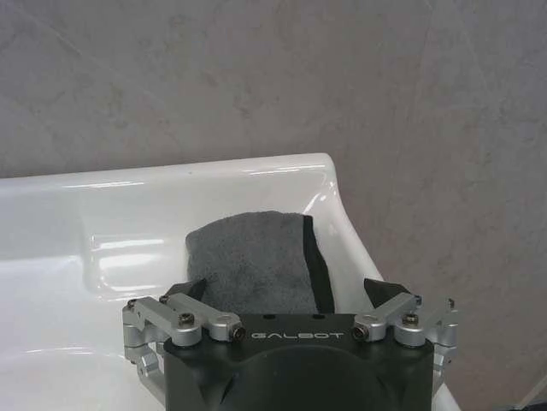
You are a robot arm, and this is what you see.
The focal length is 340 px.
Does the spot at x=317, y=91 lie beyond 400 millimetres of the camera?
no
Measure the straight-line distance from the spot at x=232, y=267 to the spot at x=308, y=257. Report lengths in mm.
51
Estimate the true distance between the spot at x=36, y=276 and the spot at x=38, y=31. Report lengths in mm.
188
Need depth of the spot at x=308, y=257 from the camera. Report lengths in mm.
224
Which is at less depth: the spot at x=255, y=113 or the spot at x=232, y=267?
spot at x=232, y=267
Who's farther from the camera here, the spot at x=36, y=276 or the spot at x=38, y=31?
spot at x=36, y=276
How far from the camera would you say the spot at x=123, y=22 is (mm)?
226
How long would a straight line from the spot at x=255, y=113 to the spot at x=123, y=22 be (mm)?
114
